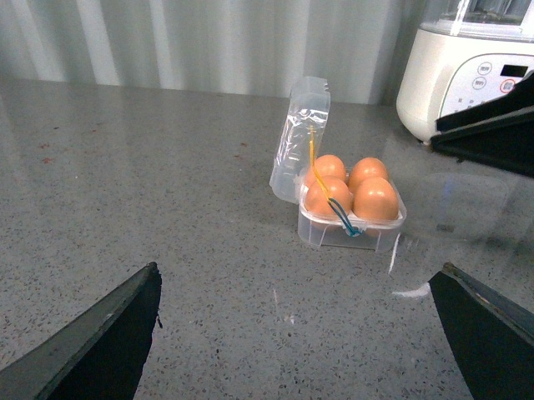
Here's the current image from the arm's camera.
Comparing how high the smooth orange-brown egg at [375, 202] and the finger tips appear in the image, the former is higher.
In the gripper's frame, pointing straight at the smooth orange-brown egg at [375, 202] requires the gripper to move down.
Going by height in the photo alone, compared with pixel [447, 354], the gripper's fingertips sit higher.
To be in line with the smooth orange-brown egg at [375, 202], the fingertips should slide 8.8 cm to the right.
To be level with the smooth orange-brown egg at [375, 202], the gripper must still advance 17.9 cm.
